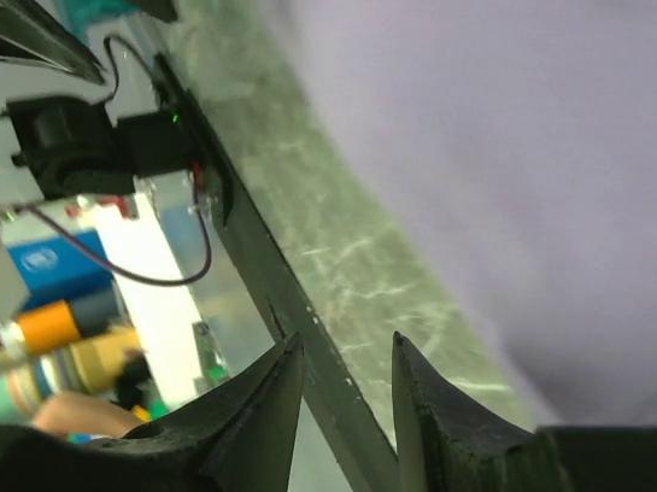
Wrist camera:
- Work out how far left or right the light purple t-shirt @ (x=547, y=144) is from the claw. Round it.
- 6 cm to the right, more or less.
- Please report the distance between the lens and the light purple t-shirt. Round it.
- It's roughly 14 cm from the lens.
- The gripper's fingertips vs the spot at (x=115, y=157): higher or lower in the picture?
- In the picture, the gripper's fingertips appear lower than the spot at (x=115, y=157).
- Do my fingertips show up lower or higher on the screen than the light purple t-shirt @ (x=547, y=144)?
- In the picture, the fingertips appear lower than the light purple t-shirt @ (x=547, y=144).
